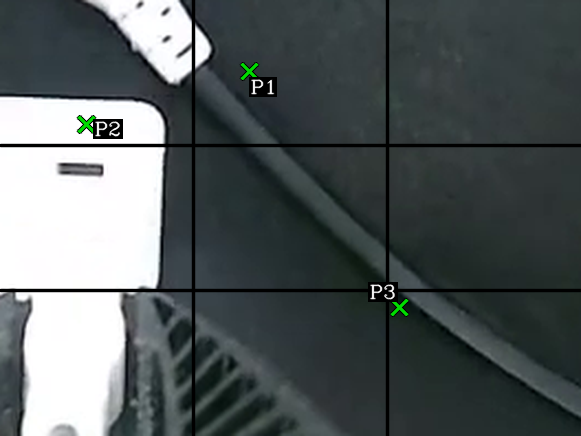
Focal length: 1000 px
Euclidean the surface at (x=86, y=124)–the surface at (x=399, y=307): 73mm
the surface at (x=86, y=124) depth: 151mm
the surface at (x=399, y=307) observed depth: 193mm
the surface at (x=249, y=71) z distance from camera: 178mm
